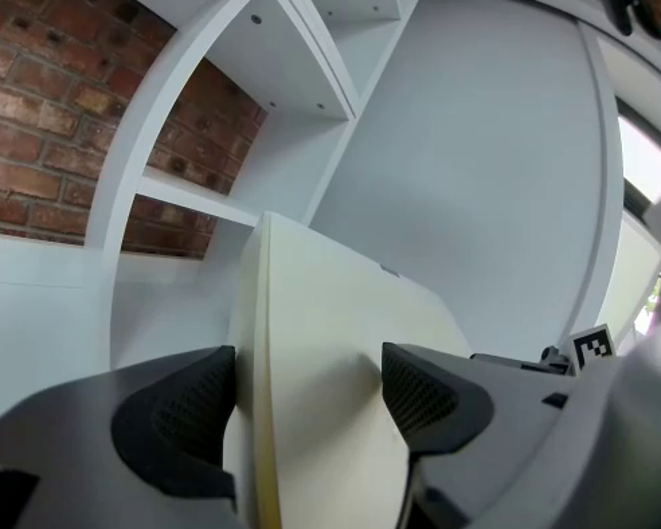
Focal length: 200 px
### Give me the direct distance from the panel seen at <331, 343> to point <200, 328>. Answer in inches. Just the number.
14.2

### How much distance separates the camera from point <195, 270>? Answer in inches. Just the number.
17.6

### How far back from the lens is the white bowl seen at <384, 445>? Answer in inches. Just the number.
Not in the image

